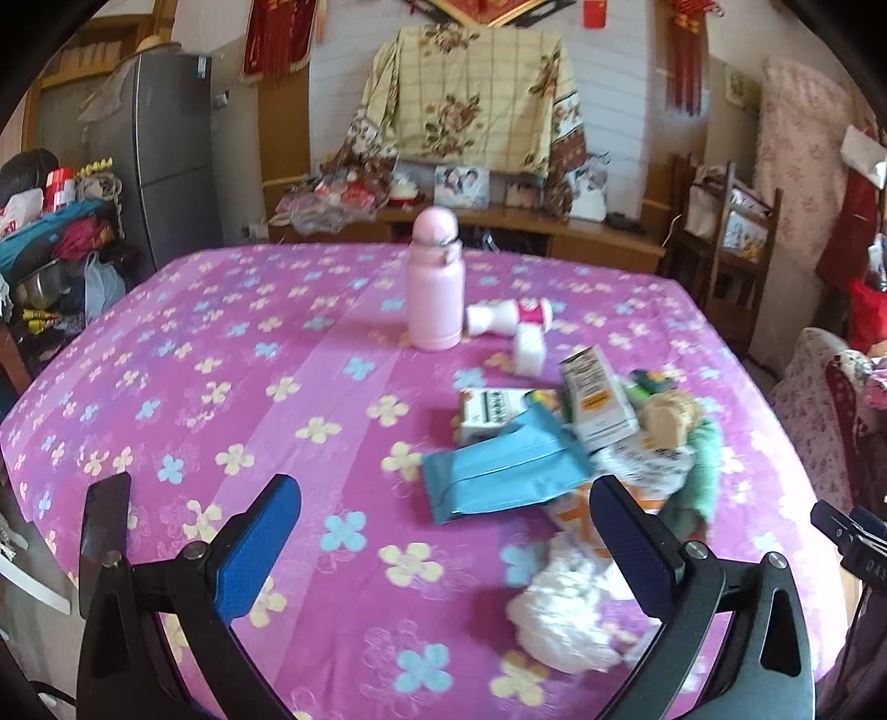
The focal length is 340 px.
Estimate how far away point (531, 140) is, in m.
1.17
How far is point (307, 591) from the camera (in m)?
0.19
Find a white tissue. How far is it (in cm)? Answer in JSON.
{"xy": [555, 616], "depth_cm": 15.5}
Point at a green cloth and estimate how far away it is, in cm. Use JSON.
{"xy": [691, 506], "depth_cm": 19.8}
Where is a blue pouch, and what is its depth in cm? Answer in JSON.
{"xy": [537, 461], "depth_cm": 24.2}
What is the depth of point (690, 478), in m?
0.22
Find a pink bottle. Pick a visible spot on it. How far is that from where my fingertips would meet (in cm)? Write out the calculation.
Where the fingertips would meet: at (441, 469), depth ≈ 13.1 cm
Pink bottle: at (436, 271), depth ≈ 35.6 cm
Forward = object depth - fingertip depth = 35.6 - 13.1 = 22.5 cm
Right of the fingertips ≈ -0.7 cm
Down from the fingertips ≈ -15.4 cm
Straight-line distance = √(forward² + right² + down²) = √(22.5² + (-0.7)² + (-15.4)²) = 27.3 cm
